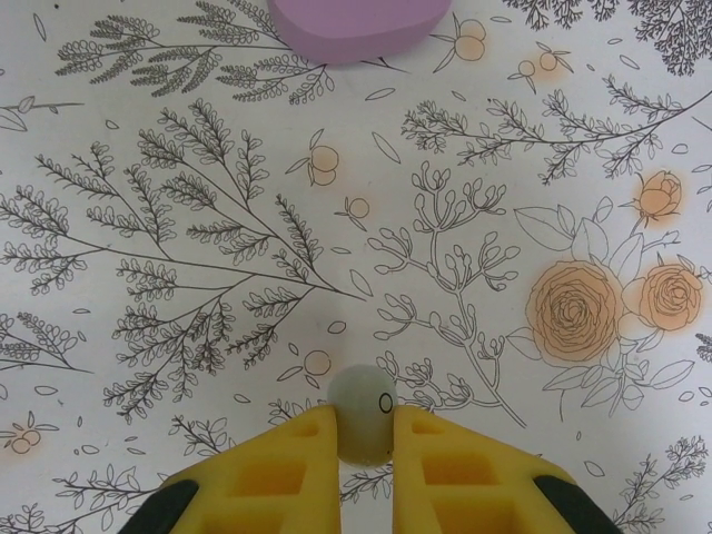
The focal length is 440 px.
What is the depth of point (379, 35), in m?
0.13
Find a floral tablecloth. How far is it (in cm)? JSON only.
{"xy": [200, 223], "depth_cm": 14.3}
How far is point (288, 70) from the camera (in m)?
0.15
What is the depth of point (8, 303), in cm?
13.5
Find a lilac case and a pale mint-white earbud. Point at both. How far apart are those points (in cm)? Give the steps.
Lilac case: pixel (356, 20), depth ≈ 12.5 cm
Pale mint-white earbud: pixel (362, 406), depth ≈ 8.7 cm
Offset across the image ≈ 9.9 cm
Depth offset = 12.5 - 8.7 = 3.8 cm
Straight-line distance = √(offset across the image² + depth offset²) = √(9.9² + 3.8²) = 10.6 cm
